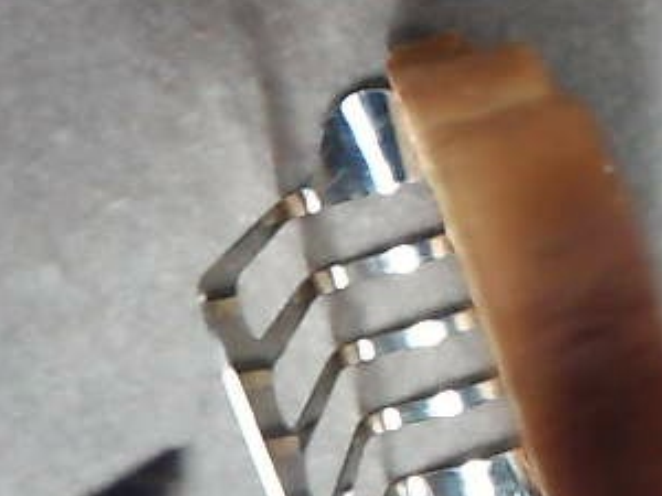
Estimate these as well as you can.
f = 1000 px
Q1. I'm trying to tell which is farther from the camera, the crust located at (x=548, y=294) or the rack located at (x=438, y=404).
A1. the rack

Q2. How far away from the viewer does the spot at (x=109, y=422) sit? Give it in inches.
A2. 9.8 inches

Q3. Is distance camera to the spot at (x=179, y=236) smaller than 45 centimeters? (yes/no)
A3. yes

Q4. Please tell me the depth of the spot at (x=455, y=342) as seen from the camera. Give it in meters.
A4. 0.239 meters

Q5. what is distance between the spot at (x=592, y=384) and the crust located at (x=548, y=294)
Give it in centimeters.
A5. 1.0 centimeters

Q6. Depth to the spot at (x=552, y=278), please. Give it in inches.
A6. 3.8 inches

